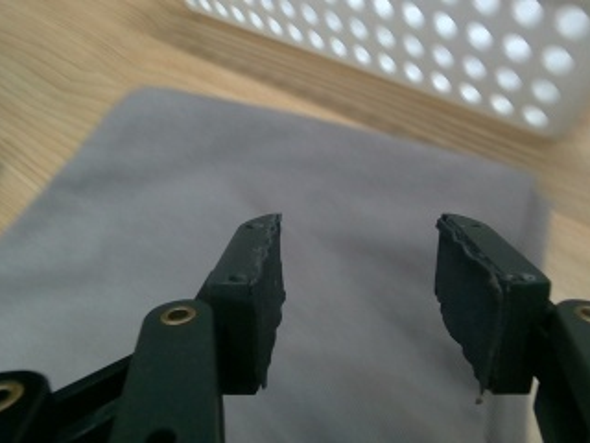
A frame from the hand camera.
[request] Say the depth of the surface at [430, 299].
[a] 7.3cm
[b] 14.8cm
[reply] [b]
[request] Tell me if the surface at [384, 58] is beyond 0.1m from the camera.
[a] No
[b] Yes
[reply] [b]
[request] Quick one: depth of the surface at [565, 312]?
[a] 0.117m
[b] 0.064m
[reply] [b]
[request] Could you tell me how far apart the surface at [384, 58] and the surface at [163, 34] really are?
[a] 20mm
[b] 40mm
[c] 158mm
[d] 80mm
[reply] [c]
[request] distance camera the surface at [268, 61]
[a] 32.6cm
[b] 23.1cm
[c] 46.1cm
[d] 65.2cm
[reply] [b]
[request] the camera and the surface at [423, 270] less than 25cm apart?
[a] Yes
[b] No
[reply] [a]
